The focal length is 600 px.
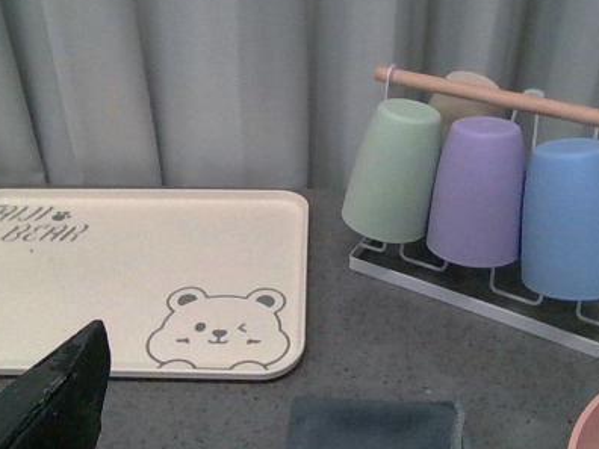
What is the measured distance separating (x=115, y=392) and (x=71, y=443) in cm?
39.1

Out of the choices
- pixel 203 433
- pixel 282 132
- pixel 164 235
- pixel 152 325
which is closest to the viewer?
pixel 203 433

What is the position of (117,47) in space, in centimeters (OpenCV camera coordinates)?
(-18.9, -18.4, 61.5)

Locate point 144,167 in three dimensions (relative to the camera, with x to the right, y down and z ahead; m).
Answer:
(-0.181, -0.067, 0.700)

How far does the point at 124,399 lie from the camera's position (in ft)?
1.462

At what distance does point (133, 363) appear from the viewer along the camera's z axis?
474 millimetres

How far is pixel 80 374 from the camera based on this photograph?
0.287 ft

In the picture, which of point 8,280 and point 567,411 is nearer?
point 567,411

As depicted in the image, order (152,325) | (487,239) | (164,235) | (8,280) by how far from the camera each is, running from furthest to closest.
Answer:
(164,235) → (8,280) → (152,325) → (487,239)

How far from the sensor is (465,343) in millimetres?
491

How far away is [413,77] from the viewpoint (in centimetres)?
50.9

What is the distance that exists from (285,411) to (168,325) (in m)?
0.135

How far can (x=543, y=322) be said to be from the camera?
1.625ft

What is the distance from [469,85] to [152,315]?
331mm

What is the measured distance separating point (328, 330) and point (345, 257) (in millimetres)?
106

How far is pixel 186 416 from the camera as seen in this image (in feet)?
1.418

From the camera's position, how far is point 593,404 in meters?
0.308

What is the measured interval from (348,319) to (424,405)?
0.379ft

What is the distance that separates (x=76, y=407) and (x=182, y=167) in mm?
637

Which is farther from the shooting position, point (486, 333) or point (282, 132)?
point (282, 132)

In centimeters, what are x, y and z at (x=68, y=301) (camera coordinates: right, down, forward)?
(-20.7, 6.9, 54.0)

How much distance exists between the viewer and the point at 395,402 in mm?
423

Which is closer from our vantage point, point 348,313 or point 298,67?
point 348,313
